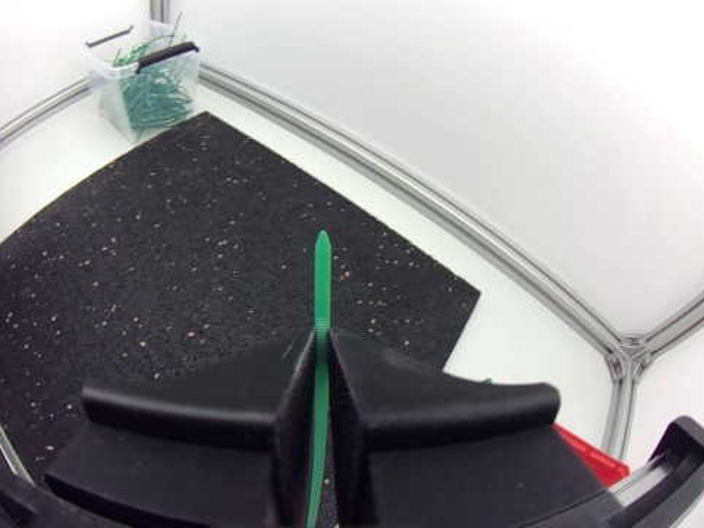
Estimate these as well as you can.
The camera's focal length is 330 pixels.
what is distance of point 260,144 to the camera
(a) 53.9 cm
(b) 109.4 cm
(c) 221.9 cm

a

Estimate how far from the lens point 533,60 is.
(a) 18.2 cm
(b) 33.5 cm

b

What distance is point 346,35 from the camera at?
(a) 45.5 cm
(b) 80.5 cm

a

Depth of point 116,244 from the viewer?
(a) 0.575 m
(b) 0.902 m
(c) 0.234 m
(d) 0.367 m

d

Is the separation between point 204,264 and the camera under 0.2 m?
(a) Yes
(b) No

b

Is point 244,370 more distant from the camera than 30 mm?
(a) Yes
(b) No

a

